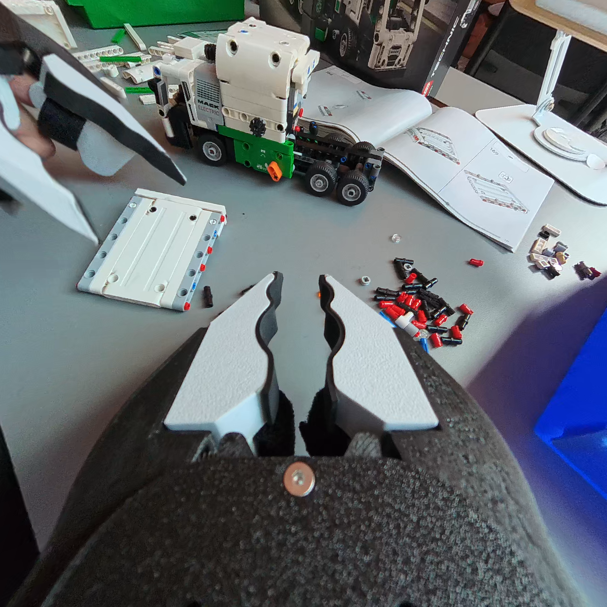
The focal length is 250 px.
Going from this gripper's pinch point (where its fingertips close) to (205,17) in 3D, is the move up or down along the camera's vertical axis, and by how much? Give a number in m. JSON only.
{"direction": "up", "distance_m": 0.494}

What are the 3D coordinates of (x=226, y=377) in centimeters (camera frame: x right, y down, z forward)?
(-2.3, 2.2, 7.6)

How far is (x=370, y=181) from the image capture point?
9.81 inches

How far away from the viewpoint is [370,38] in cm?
37.5

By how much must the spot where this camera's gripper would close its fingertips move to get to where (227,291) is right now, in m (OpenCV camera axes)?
(-0.056, 0.007, 0.038)

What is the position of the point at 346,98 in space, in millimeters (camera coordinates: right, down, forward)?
(60, -291, 362)

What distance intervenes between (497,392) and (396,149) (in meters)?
0.259

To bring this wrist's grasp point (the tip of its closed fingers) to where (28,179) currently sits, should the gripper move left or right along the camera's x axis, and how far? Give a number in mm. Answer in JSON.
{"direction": "left", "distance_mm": 145}

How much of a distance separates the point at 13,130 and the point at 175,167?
100 mm

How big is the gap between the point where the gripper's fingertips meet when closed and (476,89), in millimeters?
563

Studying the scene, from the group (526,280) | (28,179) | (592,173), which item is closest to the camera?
(28,179)

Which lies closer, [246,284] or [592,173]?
[246,284]

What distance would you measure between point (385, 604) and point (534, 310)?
260mm

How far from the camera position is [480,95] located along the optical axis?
17.29 inches

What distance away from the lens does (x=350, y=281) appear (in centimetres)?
20.9

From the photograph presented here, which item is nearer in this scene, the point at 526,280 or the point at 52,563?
the point at 52,563

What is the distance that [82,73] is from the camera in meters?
0.180

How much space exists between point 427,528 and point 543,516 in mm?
170

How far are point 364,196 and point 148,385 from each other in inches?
9.18

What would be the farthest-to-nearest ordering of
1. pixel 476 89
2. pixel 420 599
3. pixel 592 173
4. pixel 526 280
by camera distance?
pixel 476 89 → pixel 592 173 → pixel 526 280 → pixel 420 599

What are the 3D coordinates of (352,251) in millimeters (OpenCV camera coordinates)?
(43, -46, 226)

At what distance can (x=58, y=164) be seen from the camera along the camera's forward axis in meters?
0.235

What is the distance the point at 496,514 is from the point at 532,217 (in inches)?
13.51

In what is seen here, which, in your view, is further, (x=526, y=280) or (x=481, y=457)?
(x=526, y=280)

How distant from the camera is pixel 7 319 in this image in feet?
0.528

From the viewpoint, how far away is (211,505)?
0.046 m

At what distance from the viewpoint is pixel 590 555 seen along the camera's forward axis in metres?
0.135
